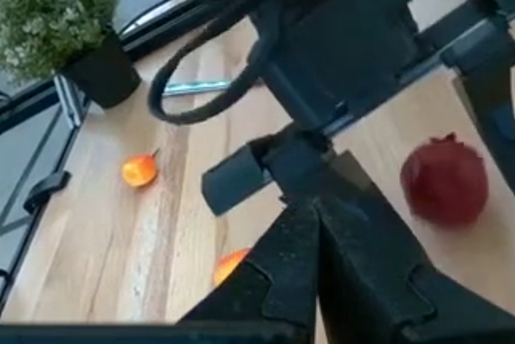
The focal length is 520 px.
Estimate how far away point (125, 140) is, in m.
0.575
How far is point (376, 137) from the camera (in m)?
0.375
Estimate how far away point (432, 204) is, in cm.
28.2
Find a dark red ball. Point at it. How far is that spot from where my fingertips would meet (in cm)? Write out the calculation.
Where the fingertips would meet: at (310, 217), depth: about 10.9 cm
Dark red ball: at (448, 184), depth: about 27.5 cm
Ahead = object depth - fingertip depth = 27.5 - 10.9 = 16.6 cm
Right of the fingertips: about 8.9 cm
Down from the fingertips: about 1.1 cm
Total distance = sqrt(ahead^2 + right^2 + down^2) = sqrt(16.6^2 + 8.9^2 + 1.1^2) = 18.9 cm
